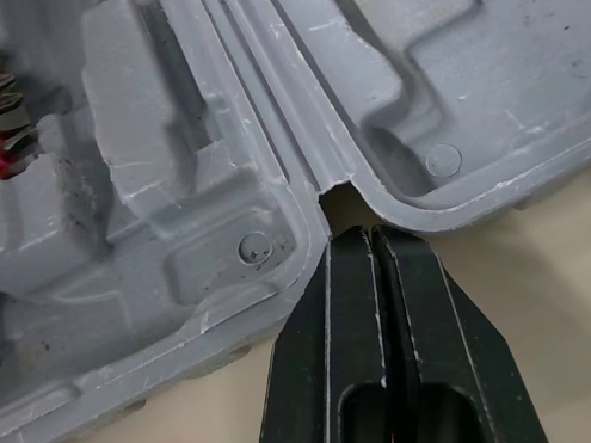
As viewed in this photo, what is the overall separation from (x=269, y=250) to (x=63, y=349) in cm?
5.6

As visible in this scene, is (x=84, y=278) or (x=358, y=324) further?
(x=84, y=278)

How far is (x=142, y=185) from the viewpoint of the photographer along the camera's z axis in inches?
4.21

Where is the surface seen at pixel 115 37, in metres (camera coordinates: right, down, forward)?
(-0.048, -0.049, 0.126)

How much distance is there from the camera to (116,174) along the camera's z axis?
110 mm

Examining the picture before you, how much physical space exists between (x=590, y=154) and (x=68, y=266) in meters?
0.116

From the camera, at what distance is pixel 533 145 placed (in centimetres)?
8.2

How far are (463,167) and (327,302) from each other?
2.04 inches

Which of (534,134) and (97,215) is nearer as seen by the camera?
(534,134)

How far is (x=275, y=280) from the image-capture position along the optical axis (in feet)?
0.306

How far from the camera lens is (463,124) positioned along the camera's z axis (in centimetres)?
10.4

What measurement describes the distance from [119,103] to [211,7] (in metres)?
0.033

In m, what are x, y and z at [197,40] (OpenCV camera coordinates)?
(-0.024, -0.045, 0.116)

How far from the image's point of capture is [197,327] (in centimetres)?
9.4

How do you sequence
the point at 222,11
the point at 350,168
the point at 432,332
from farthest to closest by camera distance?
the point at 222,11, the point at 350,168, the point at 432,332

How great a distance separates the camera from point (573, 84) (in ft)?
0.318

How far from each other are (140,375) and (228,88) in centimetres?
6.4

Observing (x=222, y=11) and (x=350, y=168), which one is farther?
(x=222, y=11)

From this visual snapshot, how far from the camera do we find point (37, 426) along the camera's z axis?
9.6 cm

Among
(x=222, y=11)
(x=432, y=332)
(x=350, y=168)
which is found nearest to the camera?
(x=432, y=332)

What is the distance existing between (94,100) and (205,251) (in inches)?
1.88

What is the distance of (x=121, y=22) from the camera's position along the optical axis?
5.04 inches

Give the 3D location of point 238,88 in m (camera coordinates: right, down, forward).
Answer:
(-0.013, -0.030, 0.107)
